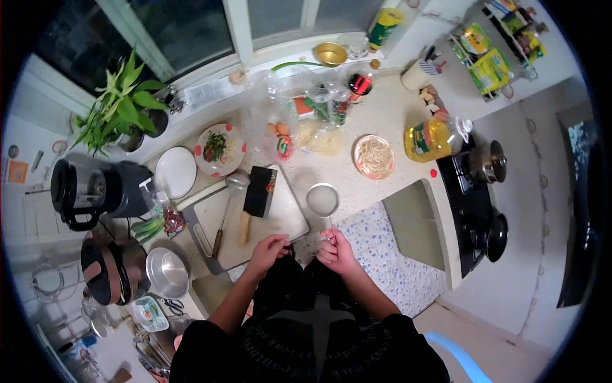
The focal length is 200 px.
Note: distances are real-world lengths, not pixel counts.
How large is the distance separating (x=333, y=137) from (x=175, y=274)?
847 mm

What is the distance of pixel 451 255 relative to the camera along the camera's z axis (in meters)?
0.79

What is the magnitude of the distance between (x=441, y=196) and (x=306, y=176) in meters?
0.68

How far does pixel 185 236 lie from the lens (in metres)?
0.67

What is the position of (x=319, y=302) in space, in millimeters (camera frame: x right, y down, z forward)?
(40, 255, 385)

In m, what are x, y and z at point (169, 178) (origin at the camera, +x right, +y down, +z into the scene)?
(-0.546, -0.038, 0.681)

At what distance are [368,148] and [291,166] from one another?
306mm

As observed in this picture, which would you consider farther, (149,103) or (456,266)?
(456,266)

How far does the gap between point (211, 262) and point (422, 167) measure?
1002 mm

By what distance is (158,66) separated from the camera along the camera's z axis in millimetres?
416

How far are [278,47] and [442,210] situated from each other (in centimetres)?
102.9

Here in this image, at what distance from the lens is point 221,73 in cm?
57.0

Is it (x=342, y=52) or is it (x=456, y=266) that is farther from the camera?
(x=456, y=266)

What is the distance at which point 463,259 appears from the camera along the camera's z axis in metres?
0.80

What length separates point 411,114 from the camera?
84.1cm

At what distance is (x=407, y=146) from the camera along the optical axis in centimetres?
77.3

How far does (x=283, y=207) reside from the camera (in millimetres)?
709

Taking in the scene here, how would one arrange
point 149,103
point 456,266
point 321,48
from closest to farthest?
point 149,103 < point 321,48 < point 456,266

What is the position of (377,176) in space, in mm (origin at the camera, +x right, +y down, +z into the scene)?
(310, -43, 756)

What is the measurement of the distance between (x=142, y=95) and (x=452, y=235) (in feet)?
4.38

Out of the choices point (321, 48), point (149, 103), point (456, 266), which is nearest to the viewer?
point (149, 103)

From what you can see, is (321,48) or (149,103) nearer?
(149,103)

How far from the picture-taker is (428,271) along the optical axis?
1634 mm
